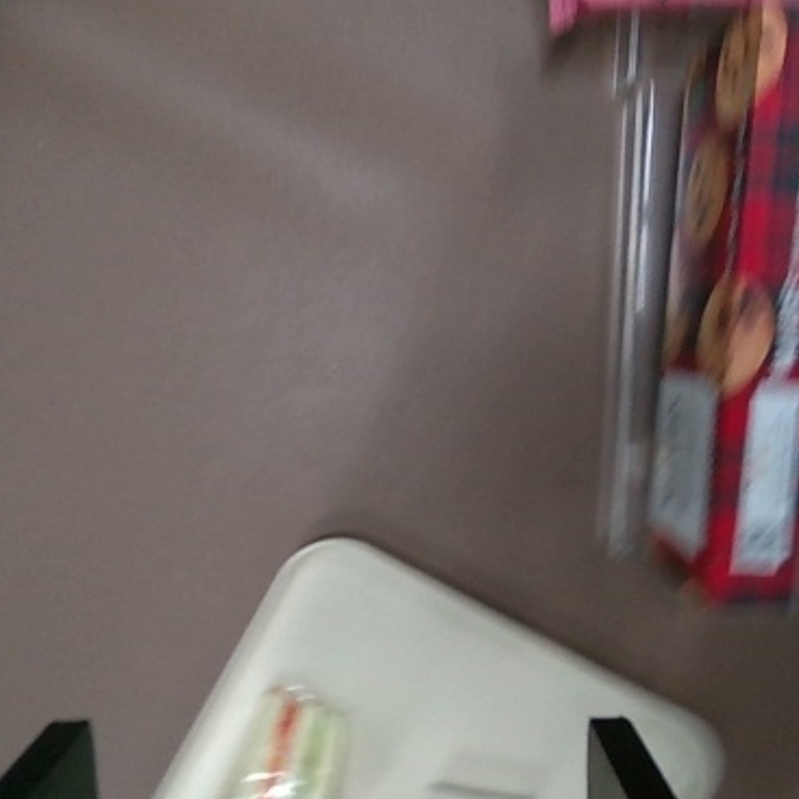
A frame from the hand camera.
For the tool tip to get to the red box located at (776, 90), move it 14.8 cm to the right, 16.2 cm up and 17.8 cm forward.
